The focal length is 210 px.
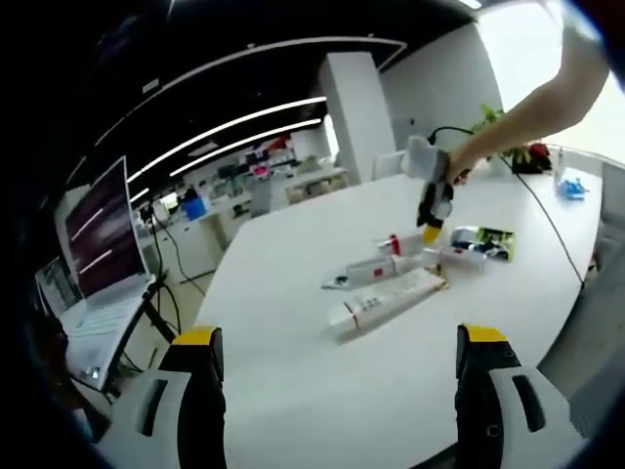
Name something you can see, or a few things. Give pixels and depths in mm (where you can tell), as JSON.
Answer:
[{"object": "open laptop", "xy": [98, 255]}, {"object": "cable", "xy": [546, 212]}, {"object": "plant", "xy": [491, 118], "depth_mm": 676}]

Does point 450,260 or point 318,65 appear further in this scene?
point 318,65

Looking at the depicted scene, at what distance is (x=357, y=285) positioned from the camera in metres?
0.351

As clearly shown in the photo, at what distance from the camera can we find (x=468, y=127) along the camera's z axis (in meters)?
1.836

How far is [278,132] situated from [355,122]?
2996 mm

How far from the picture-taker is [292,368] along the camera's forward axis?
222 millimetres

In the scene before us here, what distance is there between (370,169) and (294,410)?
2.841 metres

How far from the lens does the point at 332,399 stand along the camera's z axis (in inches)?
6.84

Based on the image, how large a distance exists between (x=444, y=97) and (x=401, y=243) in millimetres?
2721

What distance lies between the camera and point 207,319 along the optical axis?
1.144 ft

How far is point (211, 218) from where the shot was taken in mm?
2424

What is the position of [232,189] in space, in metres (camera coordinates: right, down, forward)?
(-2.565, -1.319, 4.711)

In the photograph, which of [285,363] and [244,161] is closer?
[285,363]

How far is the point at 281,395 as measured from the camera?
0.186 meters

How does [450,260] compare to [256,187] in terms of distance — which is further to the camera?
[256,187]

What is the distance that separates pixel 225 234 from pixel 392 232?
2.784 metres

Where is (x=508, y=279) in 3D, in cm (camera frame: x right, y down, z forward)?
(27.9, 6.2, 23.8)

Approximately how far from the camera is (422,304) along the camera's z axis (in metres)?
0.268
